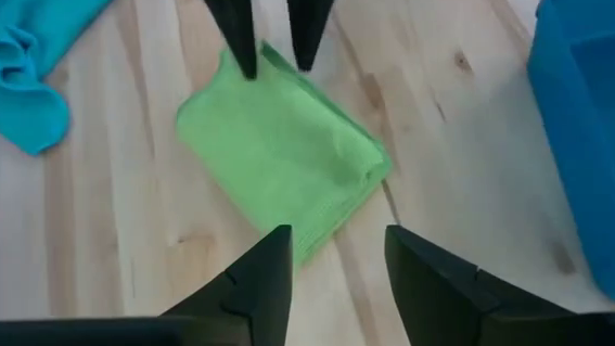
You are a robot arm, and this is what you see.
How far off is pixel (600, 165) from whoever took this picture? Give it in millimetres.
169 millimetres.
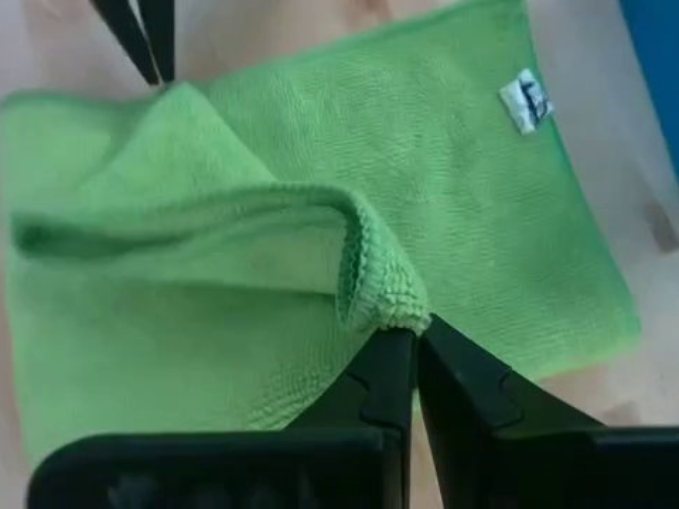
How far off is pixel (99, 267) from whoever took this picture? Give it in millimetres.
183 millimetres.
